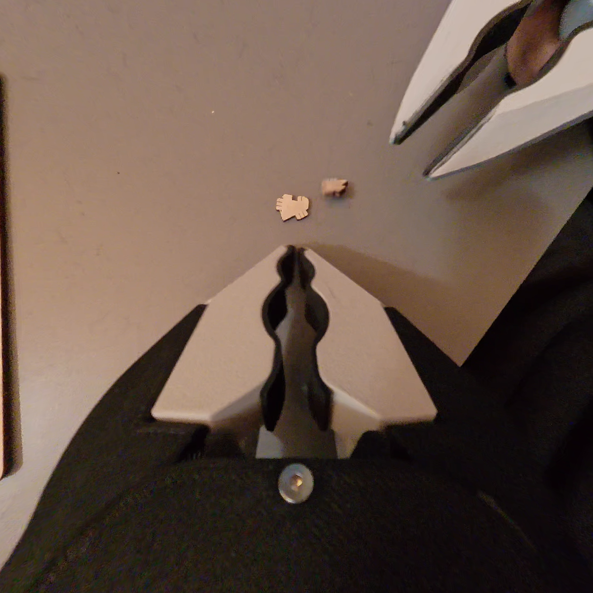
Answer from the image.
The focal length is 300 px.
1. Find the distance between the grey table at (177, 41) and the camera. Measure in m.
around 0.155 metres
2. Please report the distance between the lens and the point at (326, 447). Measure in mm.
around 147 millimetres
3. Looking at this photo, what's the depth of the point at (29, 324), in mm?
around 135 millimetres
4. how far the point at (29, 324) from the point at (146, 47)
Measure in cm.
around 15.1 centimetres
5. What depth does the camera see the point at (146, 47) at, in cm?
around 15.3 centimetres
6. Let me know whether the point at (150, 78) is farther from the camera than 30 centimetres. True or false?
false
